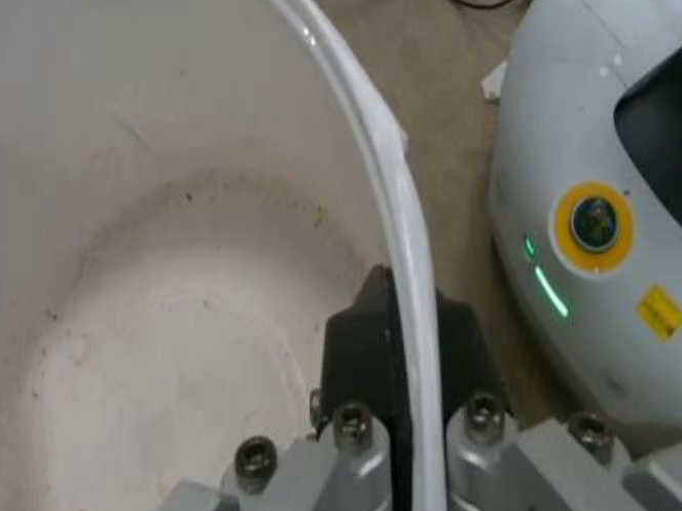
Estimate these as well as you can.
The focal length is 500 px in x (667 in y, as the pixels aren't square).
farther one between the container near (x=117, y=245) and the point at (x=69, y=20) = the container near (x=117, y=245)
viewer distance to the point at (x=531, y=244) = 62 cm
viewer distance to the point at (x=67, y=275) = 23 cm
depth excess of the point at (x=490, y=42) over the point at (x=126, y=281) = 73 cm
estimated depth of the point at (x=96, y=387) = 22 cm
